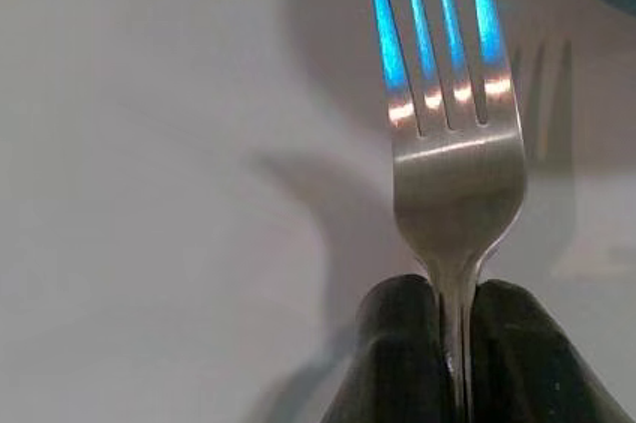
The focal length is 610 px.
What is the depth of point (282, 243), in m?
0.14
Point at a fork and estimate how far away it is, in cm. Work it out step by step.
Position in the image: (458, 143)
Opposite edges: (395, 209), (524, 195)
Apparent size = √((524 - 395)² + (209 - 195)²) = 130 px
Actual size ≈ 2.4 cm
Distance from the camera = focal length × actual size / apparent size = 610 × 2.4 / 130 = 11.3 cm
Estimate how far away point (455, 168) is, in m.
0.12
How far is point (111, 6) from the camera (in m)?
0.19
